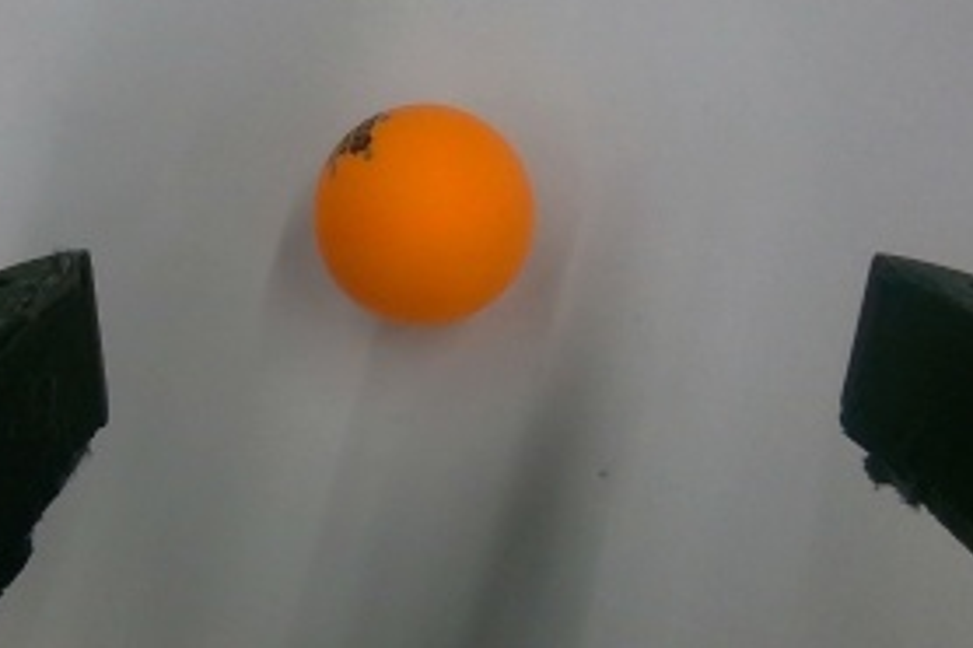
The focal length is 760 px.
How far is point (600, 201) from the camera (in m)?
0.160
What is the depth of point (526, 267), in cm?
15.9
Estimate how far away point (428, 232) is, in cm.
12.6
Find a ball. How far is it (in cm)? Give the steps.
Position in the image: (425, 218)
Opposite edges: (313, 215), (533, 215)
Size in the image = 533 − 313 = 220 px
Actual size ≈ 3.9 cm
Depth = focal length × actual size / size in the image = 760 × 3.9 / 220 = 13.5 cm
